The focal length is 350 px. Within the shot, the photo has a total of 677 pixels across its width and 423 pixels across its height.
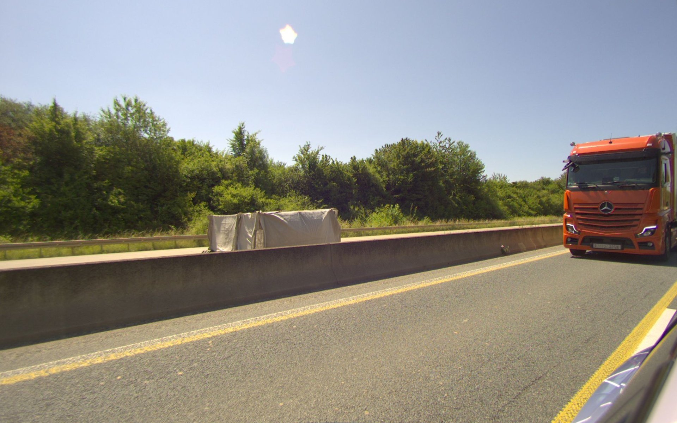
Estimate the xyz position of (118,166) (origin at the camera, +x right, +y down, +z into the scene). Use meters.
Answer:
(-16.06, -2.93, 26.12)

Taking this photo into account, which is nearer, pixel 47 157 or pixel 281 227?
pixel 281 227

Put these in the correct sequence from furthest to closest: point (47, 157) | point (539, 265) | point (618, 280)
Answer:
1. point (47, 157)
2. point (539, 265)
3. point (618, 280)

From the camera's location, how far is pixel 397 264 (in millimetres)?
8463

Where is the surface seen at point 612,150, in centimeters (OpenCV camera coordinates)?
(856, -168, 1076)

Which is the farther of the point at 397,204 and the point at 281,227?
the point at 397,204

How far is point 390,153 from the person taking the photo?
51.1 meters

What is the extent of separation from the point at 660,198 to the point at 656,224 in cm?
70

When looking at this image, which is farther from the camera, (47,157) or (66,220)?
(47,157)

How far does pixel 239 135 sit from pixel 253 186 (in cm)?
605

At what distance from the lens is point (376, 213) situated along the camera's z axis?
4050cm

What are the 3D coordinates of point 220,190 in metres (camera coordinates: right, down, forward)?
(-9.50, -1.34, 29.21)

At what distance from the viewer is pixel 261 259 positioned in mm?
6241

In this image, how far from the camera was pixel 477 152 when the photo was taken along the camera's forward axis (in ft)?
199

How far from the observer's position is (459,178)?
5891 cm

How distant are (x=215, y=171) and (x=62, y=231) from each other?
1159 cm

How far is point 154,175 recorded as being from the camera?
2808cm

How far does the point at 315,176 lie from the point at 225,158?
32.5 ft

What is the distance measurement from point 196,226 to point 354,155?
84.5 ft

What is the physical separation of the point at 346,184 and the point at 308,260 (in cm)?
3522

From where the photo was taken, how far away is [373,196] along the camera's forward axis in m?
44.4

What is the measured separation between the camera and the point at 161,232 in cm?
2547

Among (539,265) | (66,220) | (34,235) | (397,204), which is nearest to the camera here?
(539,265)
